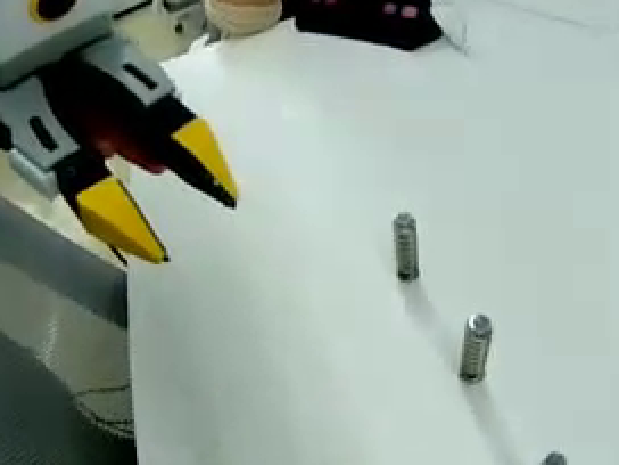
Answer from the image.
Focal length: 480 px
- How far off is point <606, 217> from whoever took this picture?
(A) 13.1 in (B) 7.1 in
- (A) 13.1 in
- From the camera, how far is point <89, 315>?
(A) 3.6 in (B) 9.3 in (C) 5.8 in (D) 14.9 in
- (D) 14.9 in
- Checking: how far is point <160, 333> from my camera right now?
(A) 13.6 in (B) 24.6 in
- (A) 13.6 in
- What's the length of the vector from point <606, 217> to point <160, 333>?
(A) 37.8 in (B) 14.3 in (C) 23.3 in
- (B) 14.3 in
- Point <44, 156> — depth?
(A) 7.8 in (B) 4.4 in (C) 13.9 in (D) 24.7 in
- (A) 7.8 in
